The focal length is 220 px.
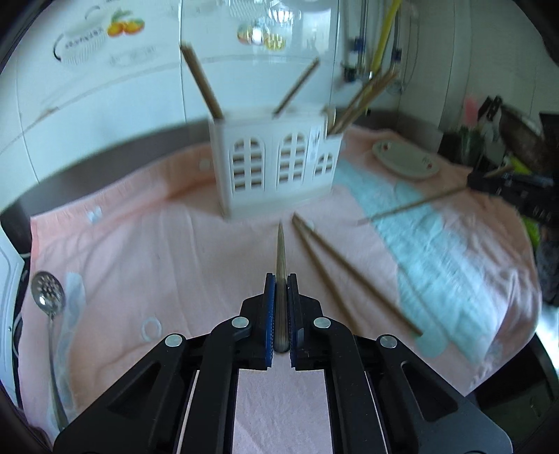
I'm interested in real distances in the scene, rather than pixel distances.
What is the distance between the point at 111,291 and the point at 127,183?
0.18 metres

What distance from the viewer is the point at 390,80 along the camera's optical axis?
0.20m

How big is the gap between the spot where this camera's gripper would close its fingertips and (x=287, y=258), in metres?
0.12

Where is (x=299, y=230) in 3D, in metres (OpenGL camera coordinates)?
(0.024, -0.006, -0.291)

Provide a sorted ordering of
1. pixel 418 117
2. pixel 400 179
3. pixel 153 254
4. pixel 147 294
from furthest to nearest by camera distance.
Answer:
pixel 418 117, pixel 400 179, pixel 153 254, pixel 147 294

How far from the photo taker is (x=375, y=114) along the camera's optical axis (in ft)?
1.65

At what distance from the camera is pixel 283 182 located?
0.969 ft

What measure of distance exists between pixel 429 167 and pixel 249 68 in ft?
1.58

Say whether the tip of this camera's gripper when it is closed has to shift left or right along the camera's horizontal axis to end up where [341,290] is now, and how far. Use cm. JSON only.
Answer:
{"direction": "right", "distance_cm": 6.5}

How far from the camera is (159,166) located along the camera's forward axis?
0.30m

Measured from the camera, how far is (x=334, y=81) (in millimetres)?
411

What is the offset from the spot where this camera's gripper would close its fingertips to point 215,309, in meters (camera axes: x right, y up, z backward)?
(-0.067, -0.049, -0.069)

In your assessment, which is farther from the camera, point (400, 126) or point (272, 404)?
point (400, 126)

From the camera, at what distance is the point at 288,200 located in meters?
0.32

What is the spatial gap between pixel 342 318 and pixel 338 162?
0.36 metres

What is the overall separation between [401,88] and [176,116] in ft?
1.74

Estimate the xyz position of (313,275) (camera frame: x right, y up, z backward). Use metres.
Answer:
(0.036, -0.056, -0.238)

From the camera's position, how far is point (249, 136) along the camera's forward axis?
0.757 ft

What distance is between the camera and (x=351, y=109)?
0.25 m

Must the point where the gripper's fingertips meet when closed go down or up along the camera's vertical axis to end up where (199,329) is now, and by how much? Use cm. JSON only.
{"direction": "down", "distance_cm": 6.6}

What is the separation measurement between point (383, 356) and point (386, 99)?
2.283 feet

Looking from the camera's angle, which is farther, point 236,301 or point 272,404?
point 236,301

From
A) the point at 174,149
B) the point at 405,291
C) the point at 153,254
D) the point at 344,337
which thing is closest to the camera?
the point at 344,337

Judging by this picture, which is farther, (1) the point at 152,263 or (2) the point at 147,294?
(1) the point at 152,263

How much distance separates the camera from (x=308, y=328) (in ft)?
0.23

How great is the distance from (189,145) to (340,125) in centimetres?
24.8

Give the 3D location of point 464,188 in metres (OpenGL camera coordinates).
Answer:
(0.461, 0.095, -0.390)
